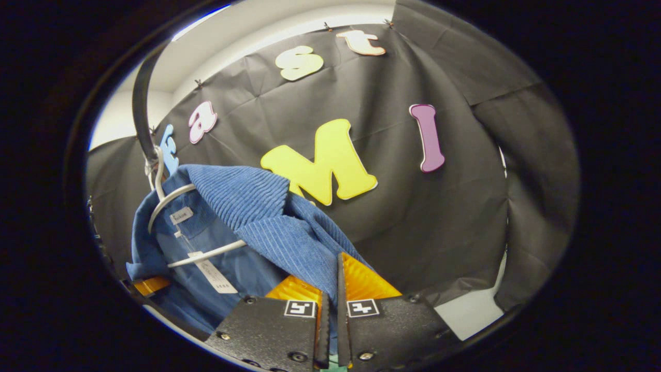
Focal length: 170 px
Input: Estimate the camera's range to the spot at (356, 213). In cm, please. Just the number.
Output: 58.6
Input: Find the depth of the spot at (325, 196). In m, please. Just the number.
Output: 0.576
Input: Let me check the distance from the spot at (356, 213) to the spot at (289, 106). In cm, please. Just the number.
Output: 53.0
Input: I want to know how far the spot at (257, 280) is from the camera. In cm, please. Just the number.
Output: 16.5
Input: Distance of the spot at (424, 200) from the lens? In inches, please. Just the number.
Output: 23.1
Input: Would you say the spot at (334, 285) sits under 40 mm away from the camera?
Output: No.
